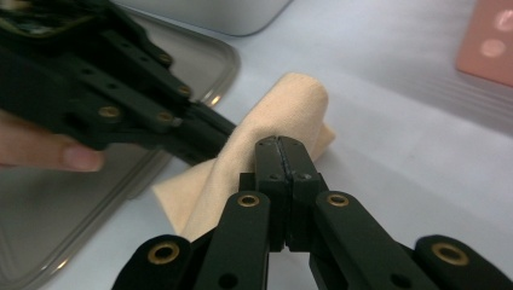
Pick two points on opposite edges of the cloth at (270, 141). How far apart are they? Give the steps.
Real size ~ 7.4 cm
Edges: (173, 225), (327, 94)
Size in pixels = sqrt((327 - 173)**2 + (225 - 94)**2) = 202 px
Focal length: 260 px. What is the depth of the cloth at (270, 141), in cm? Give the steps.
Distance from the camera = focal length * real size / size in pixels = 260 * 7.4 / 202 = 9.5 cm
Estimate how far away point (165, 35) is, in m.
0.264
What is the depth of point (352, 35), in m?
0.193
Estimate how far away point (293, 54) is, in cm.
20.1
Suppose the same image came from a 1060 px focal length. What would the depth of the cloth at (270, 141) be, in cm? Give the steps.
Distance from the camera = focal length * real size / size in pixels = 1060 * 7.4 / 202 = 38.8 cm
